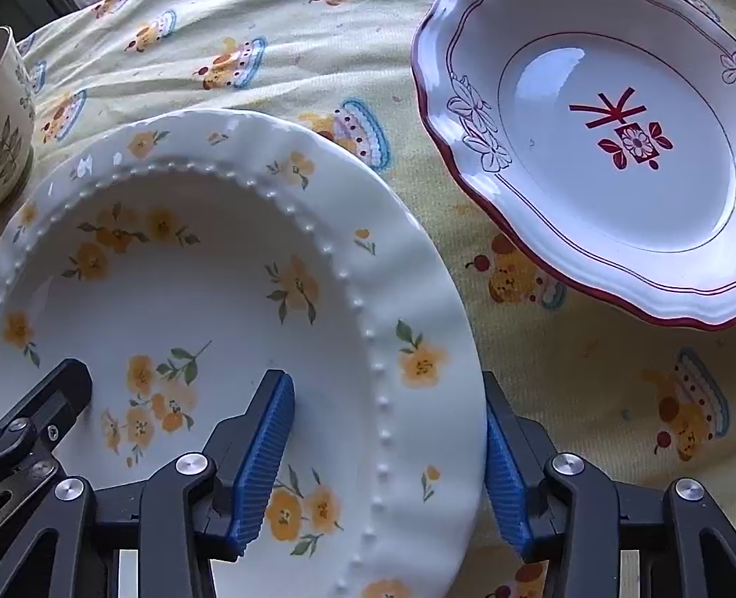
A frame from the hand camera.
the surface at (517, 359) distance from lens: 132 mm
the surface at (396, 78) depth (from camera): 165 mm
the surface at (46, 104) observed depth: 198 mm
the surface at (592, 278)–the surface at (46, 104) distance: 309 mm
the surface at (592, 278) camera distance: 102 mm
the surface at (608, 256) camera distance: 110 mm
the surface at (595, 175) depth from viewpoint: 138 mm
